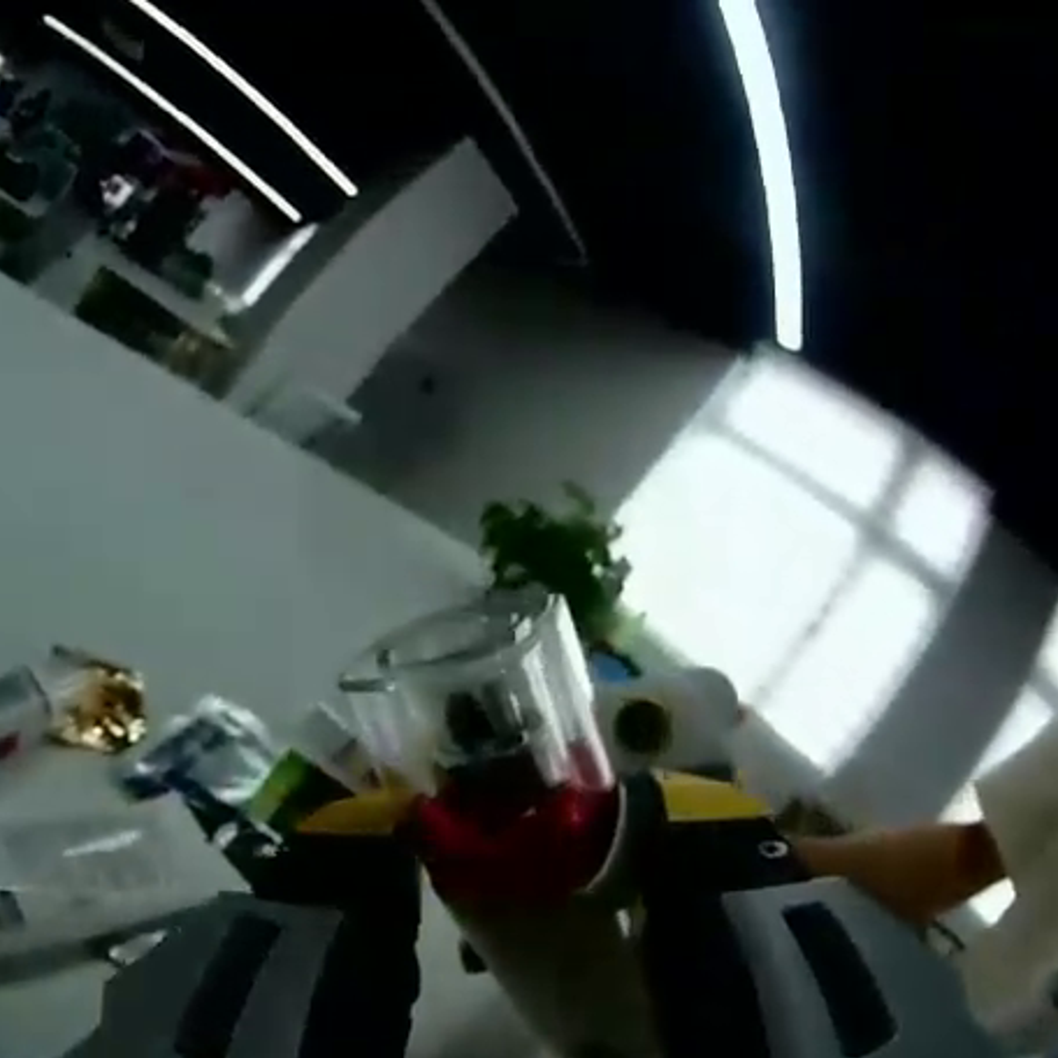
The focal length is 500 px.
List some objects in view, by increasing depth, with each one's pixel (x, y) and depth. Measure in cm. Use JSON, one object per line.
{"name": "white cylindrical roll", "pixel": [683, 718], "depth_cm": 21.2}
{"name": "blue white plastic packet", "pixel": [219, 748], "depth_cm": 23.0}
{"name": "green potted plant", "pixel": [569, 553], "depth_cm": 103.1}

